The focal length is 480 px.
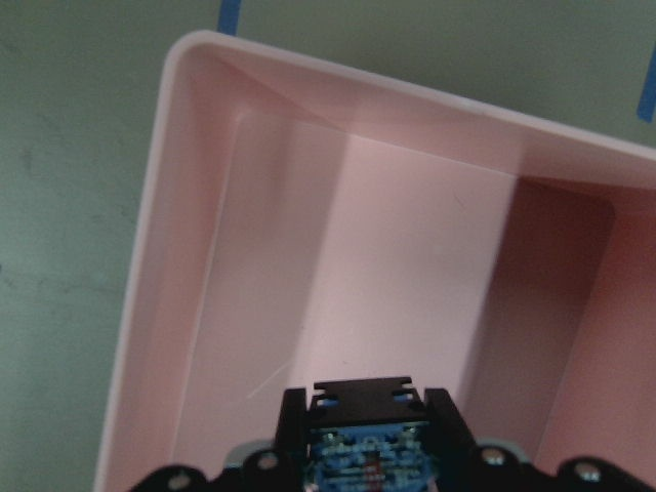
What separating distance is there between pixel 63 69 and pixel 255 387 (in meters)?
0.20

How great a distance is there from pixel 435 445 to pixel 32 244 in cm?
23.4

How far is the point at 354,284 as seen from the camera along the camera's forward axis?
26.6 cm

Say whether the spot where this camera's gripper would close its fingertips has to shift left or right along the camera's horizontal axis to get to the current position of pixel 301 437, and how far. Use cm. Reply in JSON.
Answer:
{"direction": "left", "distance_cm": 2.0}

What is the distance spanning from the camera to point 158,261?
0.18 meters

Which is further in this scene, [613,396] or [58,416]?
[58,416]

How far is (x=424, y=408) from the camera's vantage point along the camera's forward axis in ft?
0.47

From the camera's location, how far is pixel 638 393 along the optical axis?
0.23 metres

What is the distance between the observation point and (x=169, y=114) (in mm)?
159

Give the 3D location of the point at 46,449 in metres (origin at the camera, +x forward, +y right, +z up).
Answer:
(0.275, -0.164, -0.117)

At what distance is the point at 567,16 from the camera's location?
25.2cm

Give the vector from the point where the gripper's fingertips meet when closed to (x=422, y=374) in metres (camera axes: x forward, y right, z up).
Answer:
(0.115, 0.042, -0.016)

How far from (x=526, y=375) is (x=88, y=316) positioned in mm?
252

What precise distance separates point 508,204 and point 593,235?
5.3cm

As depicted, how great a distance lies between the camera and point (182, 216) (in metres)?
0.20

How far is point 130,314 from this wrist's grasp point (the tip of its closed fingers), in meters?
0.09

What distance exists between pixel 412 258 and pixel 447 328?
46 millimetres

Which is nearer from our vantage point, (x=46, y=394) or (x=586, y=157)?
(x=586, y=157)

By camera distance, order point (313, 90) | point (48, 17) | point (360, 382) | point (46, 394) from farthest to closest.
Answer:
point (46, 394) → point (48, 17) → point (313, 90) → point (360, 382)

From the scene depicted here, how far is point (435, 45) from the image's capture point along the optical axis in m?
0.25

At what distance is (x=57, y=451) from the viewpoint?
0.28 meters

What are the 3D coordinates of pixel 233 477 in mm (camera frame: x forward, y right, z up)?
(112, -23, -54)

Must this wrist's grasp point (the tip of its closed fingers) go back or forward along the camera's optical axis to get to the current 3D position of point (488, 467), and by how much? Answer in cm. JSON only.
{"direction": "back", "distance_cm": 5.3}

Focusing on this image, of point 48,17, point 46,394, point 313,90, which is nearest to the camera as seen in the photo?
point 313,90

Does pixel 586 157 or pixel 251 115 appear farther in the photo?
pixel 251 115

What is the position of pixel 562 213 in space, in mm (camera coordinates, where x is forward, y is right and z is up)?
(265, 130, 19)

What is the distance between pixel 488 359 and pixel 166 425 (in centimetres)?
18.4
